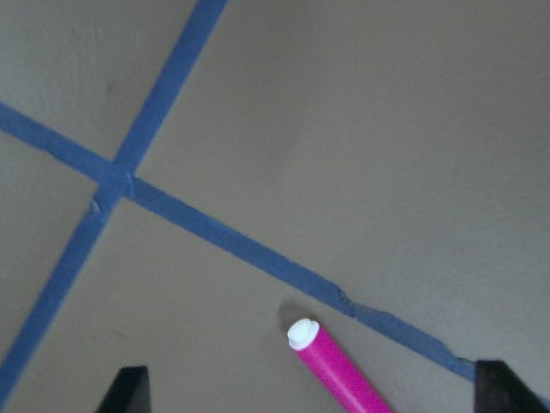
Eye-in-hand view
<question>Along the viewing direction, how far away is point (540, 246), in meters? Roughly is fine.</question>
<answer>0.23</answer>
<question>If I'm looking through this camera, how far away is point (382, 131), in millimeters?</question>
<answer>211</answer>
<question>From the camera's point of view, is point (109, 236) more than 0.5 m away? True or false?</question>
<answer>False.</answer>
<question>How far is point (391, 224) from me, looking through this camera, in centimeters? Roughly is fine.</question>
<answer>22</answer>
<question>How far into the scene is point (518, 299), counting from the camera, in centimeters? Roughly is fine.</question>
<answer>23</answer>
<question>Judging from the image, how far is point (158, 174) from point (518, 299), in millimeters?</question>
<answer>161</answer>
